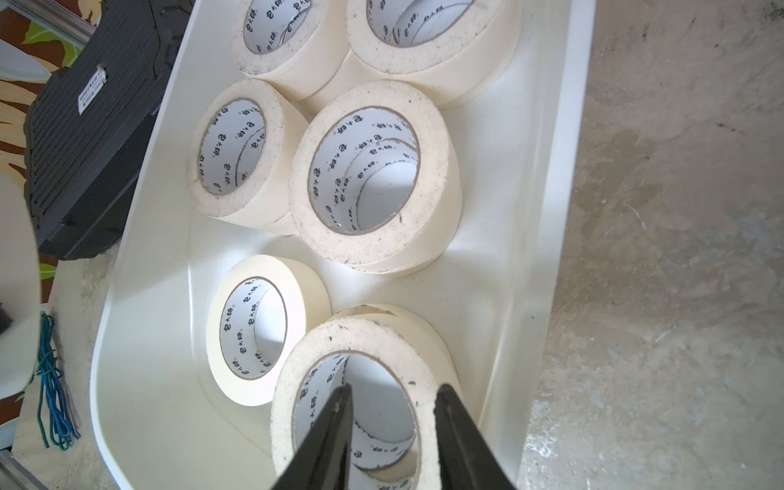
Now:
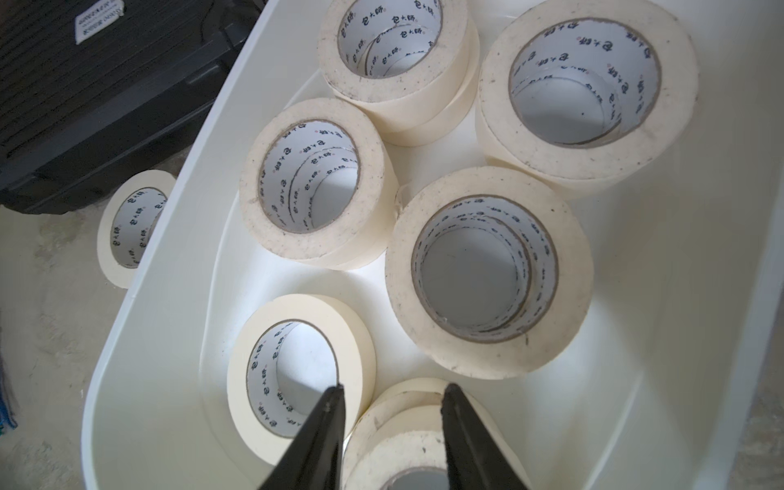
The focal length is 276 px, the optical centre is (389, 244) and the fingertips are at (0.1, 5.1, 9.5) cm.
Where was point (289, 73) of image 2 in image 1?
[221, 79]
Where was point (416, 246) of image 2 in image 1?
[311, 173]
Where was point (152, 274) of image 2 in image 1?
[128, 259]
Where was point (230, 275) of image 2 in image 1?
[204, 260]
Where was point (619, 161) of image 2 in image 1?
[460, 39]
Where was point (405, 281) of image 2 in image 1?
[303, 203]
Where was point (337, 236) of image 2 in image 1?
[253, 186]
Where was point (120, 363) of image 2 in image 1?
[116, 348]
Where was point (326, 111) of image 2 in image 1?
[238, 91]
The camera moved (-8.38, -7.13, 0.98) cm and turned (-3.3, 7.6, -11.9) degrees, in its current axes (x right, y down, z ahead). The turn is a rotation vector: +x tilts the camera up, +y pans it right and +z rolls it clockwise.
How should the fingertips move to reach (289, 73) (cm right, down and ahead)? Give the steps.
Same point in image 1: (221, 79)
Lens distortion: small
Without the rotation = (221, 79) rotated by (3.3, -7.6, 11.9) degrees = (204, 0)
Shift in x = 204 - 289 = -85 px
Pixels from centre = 204 - 389 = -185 px
Depth = (focal length * move right - pixels from centre * move ahead) / shift = (276 * (-8.38) - (-185) * 0.98) / (-85) = (-2312.88 - (-181.3)) / (-85) = -2131.58 / (-85) = 25.1 cm
Right of the camera ~ -9.2 cm
Down from the camera ~ -14.5 cm
Offset = (right, down, depth) - fingertips = (-9.2, -14.5, 25.1) - (0.1, 5.1, 9.5) = (-9.3, -19.6, 15.6) cm
Would the fingertips close on that exact spot? no
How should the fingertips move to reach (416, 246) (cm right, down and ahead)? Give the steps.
Same point in image 1: (311, 173)
Lens distortion: small
Without the rotation = (311, 173) rotated by (3.3, -7.6, 11.9) degrees = (288, 133)
Shift in x = 288 - 416 = -128 px
Pixels from centre = 288 - 389 = -101 px
Depth = (focal length * move right - pixels from centre * move ahead) / shift = (276 * (-8.38) - (-101) * 0.98) / (-128) = (-2312.88 - (-98.98)) / (-128) = -2213.9 / (-128) = 17.3 cm
Right of the camera = (x - centre x) * depth / focal length = (416 - 389) * 17.3 / 276 = 1.7 cm
Down from the camera = (y - centre y) * depth / focal length = (246 - 244) * 17.3 / 276 = 0.1 cm
Offset = (right, down, depth) - fingertips = (1.7, 0.1, 17.3) - (0.1, 5.1, 9.5) = (1.6, -5.0, 7.8) cm
Would the fingertips close on that exact spot? no
